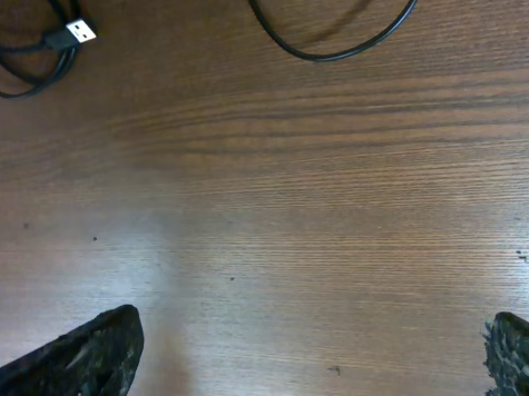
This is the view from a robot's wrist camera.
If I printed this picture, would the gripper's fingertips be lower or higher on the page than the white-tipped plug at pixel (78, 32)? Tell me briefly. The gripper's fingertips are lower in the picture.
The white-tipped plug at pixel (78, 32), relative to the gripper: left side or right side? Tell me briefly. Looks like left.
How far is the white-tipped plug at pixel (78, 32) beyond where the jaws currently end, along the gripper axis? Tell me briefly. Estimated 6.8 inches.
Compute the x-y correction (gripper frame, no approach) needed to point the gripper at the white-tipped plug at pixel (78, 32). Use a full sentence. It's 6.0 inches to the left and 2.8 inches up in the gripper's frame.
